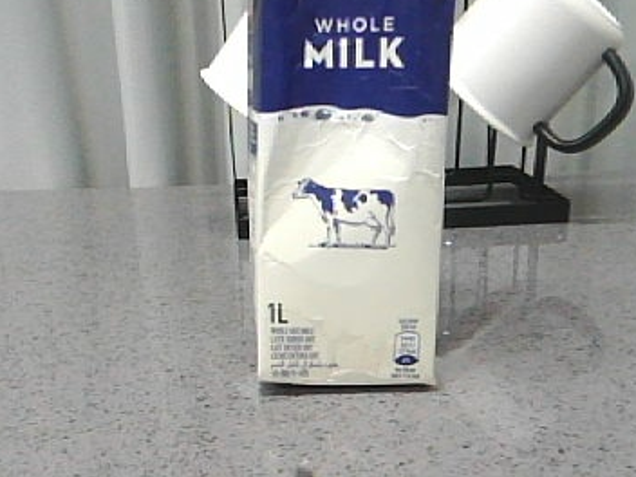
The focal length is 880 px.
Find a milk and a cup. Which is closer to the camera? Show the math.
Milk: at (349, 35), depth ≈ 31.3 cm
Cup: at (530, 40), depth ≈ 52.6 cm
Depths: 31.3 < 52.6
Closer to the camera: milk
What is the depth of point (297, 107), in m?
0.32
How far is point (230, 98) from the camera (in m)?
0.53
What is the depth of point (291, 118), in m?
0.32
